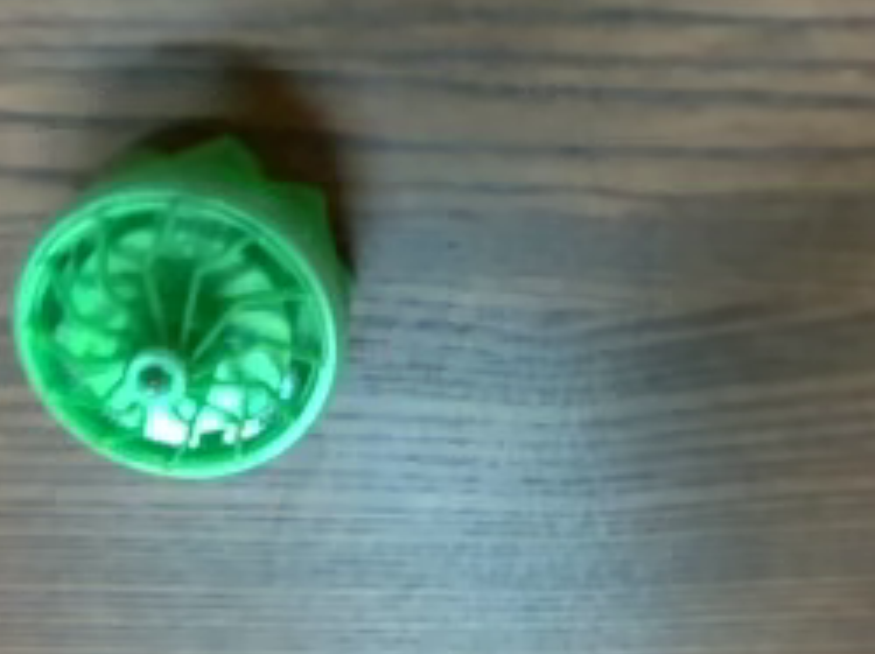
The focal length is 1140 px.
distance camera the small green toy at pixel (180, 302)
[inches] Looks like 6.7 inches.
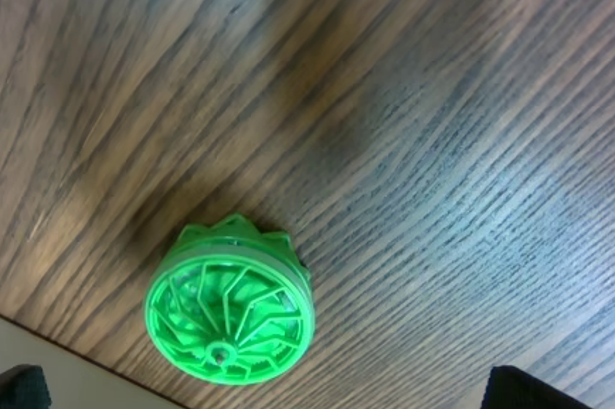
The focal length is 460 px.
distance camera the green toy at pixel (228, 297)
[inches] Looks like 5.2 inches.
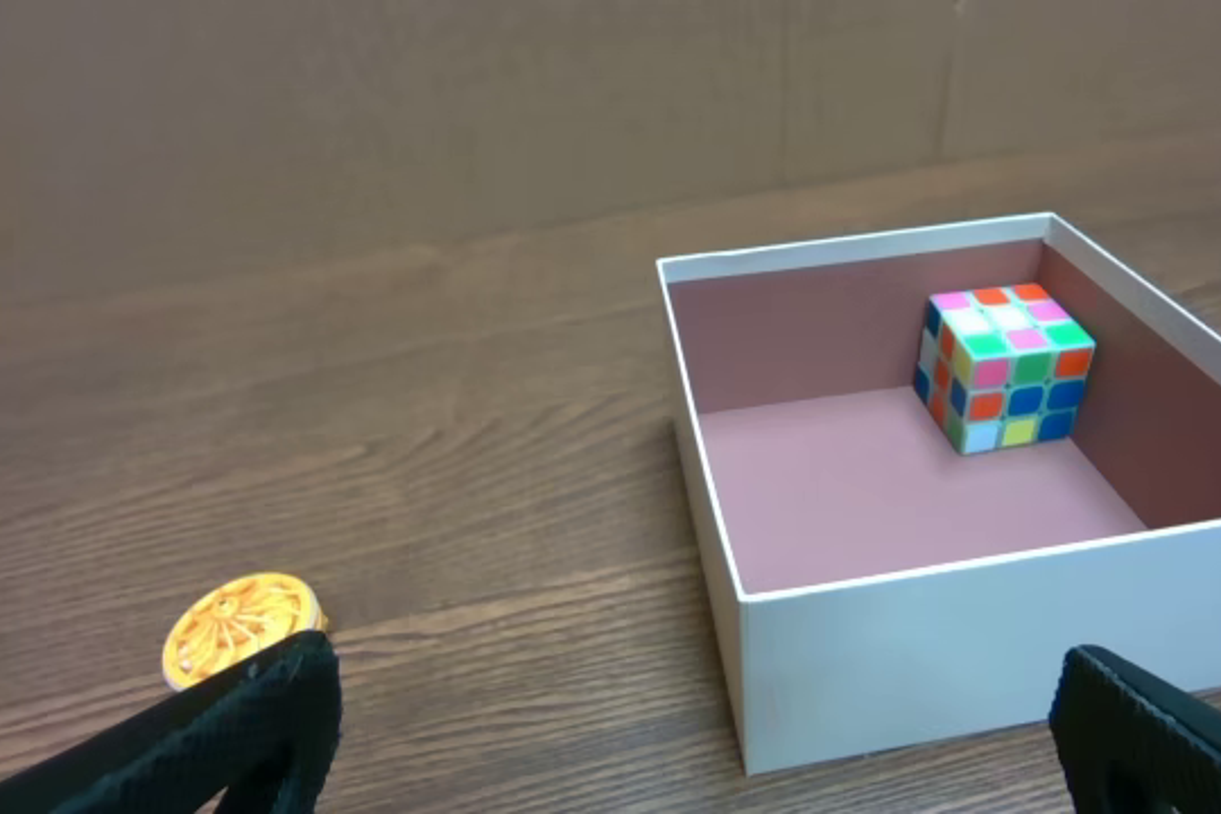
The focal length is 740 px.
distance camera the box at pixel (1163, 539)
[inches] Looks like 7.5 inches.
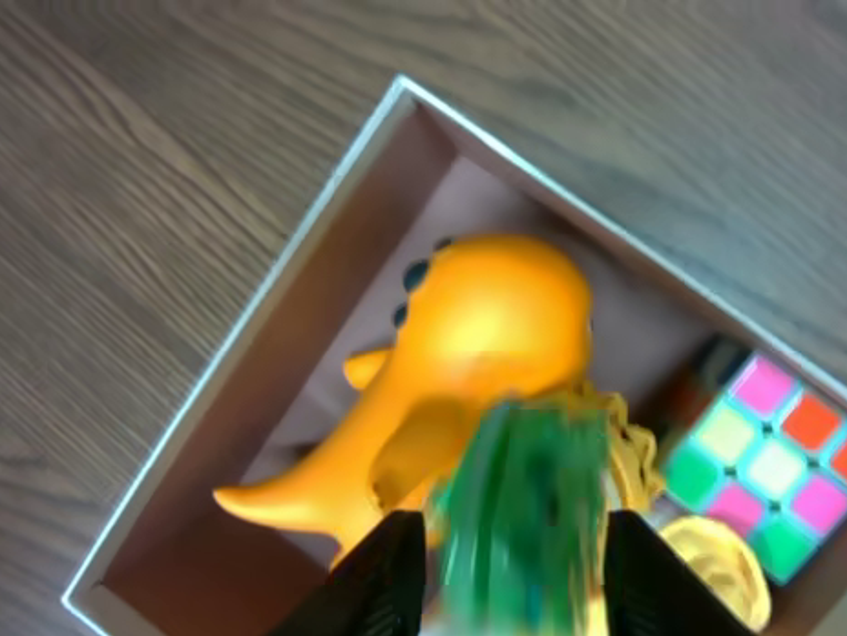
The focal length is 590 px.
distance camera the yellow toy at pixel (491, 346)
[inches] Looks like 7.6 inches.
